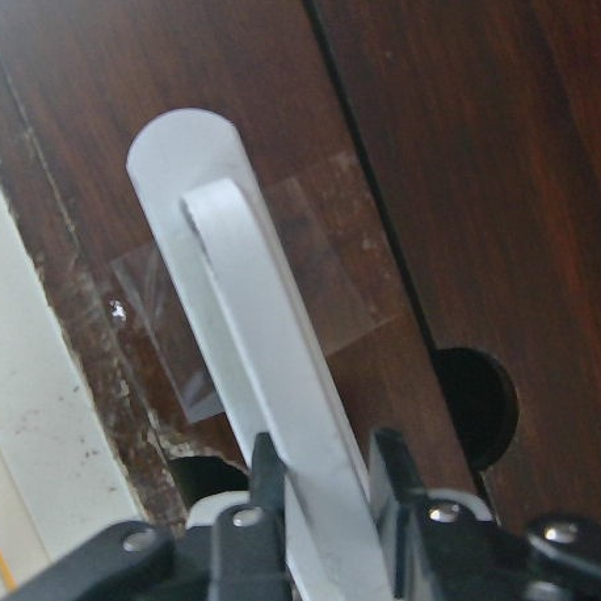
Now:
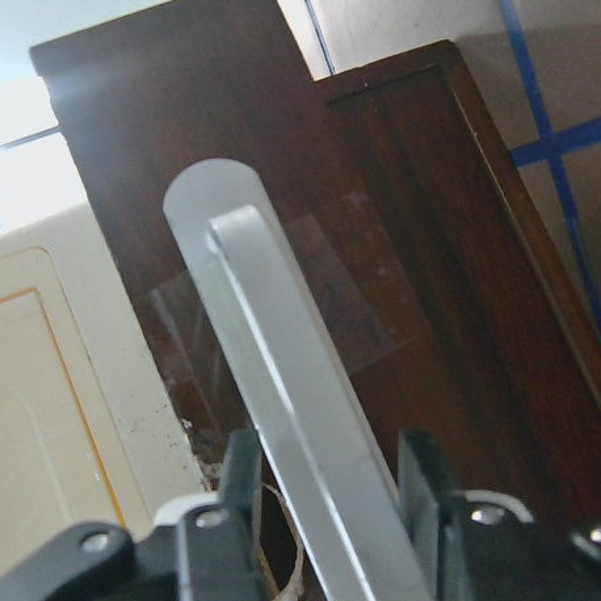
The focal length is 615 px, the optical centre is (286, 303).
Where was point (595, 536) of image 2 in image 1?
on the gripper
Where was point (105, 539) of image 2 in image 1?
on the gripper
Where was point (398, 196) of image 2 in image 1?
[493, 27]
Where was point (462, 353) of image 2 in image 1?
[573, 308]
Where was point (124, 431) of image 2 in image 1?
[3, 431]
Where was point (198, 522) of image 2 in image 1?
on the gripper
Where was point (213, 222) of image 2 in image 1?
moved
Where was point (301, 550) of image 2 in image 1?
out of view
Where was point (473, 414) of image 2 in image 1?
[579, 404]
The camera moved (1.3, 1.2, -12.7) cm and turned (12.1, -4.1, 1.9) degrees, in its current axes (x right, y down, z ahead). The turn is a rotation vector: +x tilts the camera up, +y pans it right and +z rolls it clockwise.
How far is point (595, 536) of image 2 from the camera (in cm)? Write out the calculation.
Same point in image 1: it moves with the camera, so can't triangulate
Depth by eye ≈ 10.2 cm
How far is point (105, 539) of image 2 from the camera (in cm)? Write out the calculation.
Same point in image 1: it moves with the camera, so can't triangulate
Depth by eye ≈ 10.2 cm
